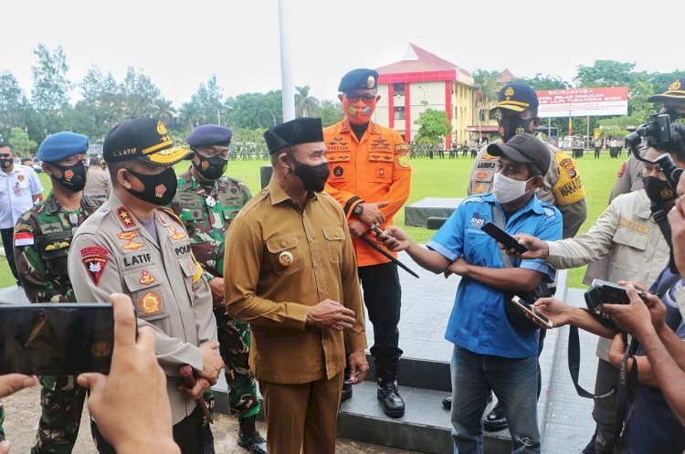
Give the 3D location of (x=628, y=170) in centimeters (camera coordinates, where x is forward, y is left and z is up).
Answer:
(384, -208, 41)

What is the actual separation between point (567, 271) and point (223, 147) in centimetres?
589

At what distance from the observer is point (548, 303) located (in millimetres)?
2094

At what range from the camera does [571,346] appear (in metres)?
2.32

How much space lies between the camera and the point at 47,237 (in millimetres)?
3107

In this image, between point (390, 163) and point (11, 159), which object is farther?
point (11, 159)

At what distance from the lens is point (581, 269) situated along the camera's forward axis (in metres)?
8.13

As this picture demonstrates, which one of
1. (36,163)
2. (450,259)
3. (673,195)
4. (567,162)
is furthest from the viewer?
(36,163)

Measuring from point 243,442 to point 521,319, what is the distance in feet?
7.12

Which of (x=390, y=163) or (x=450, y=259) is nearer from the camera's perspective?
(x=450, y=259)

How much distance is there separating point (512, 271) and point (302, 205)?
109 centimetres

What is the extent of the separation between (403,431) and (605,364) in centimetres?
138

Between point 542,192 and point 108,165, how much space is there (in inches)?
103

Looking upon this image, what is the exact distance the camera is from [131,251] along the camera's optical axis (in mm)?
2188

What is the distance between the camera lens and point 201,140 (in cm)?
357

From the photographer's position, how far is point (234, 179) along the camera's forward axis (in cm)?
390

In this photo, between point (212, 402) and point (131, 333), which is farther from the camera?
point (212, 402)

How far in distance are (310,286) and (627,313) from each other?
138 centimetres

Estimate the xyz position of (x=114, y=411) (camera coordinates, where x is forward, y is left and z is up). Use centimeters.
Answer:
(91, 39, -32)

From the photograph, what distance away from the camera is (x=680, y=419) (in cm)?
167

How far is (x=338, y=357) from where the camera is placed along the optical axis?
2.65 m

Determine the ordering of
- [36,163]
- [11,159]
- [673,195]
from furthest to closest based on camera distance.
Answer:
1. [36,163]
2. [11,159]
3. [673,195]

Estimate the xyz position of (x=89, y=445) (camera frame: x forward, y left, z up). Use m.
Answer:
(3.85, 1.84, -1.59)
